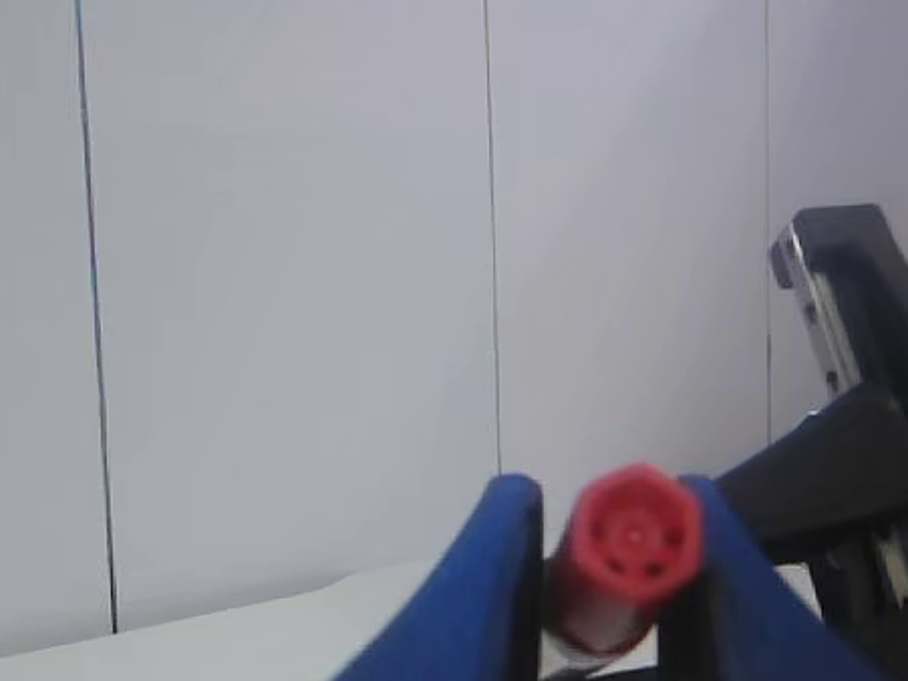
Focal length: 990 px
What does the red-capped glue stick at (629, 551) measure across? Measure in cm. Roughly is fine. The red-capped glue stick at (629, 551): about 1 centimeter.
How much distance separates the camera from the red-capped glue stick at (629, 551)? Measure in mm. That's 91 millimeters.
